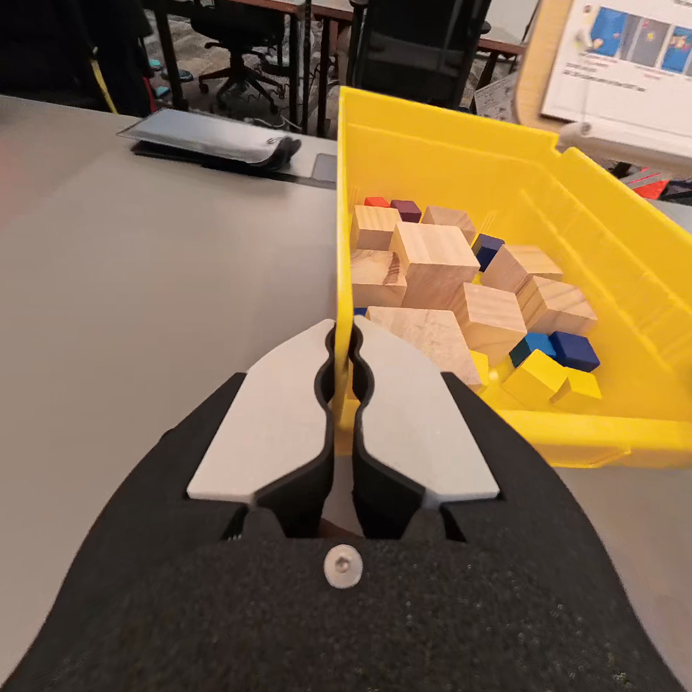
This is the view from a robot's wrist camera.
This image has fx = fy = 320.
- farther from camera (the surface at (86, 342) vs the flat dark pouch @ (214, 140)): flat dark pouch @ (214, 140)
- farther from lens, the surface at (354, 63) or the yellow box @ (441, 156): surface at (354, 63)
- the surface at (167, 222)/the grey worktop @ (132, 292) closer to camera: grey worktop @ (132, 292)
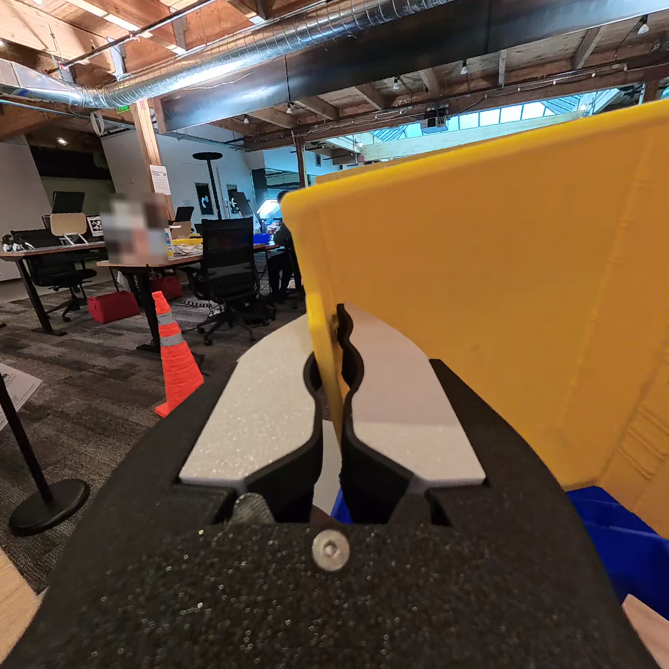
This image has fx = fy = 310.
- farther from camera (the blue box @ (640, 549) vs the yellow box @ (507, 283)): blue box
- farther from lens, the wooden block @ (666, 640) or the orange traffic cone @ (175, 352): orange traffic cone
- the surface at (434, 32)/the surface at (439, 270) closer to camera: surface at (439, 270)
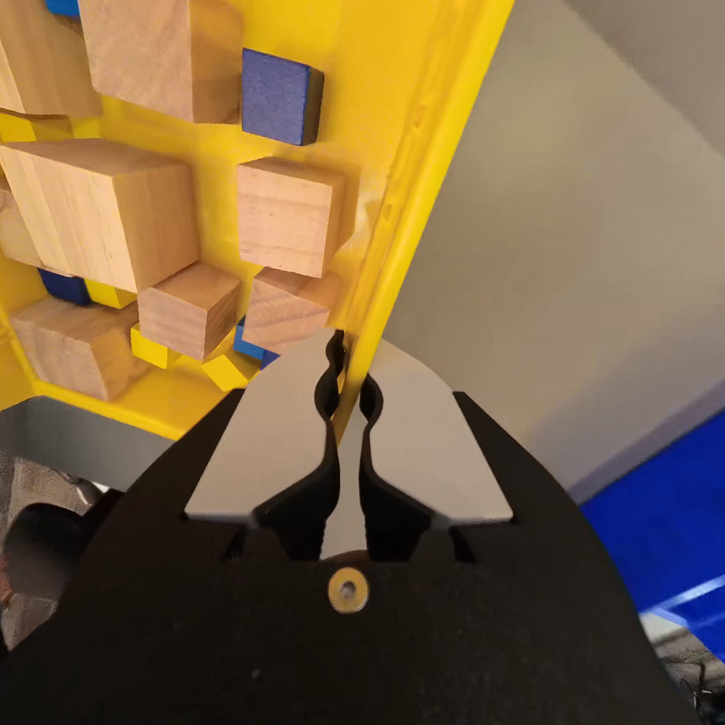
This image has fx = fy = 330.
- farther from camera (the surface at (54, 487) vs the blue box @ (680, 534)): surface at (54, 487)
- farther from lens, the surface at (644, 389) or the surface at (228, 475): surface at (644, 389)
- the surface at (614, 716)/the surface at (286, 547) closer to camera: surface at (614, 716)
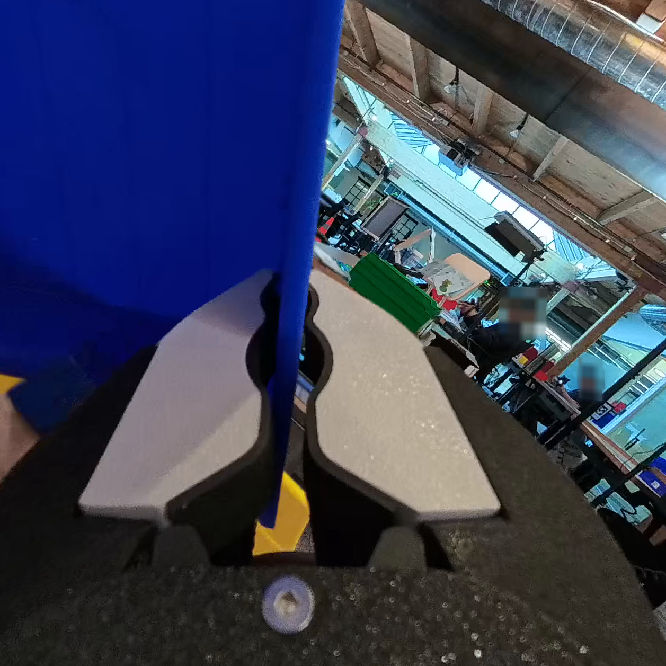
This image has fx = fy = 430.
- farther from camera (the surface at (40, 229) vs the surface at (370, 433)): surface at (40, 229)
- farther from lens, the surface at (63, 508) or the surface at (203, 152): surface at (203, 152)
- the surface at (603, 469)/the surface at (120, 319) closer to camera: surface at (120, 319)
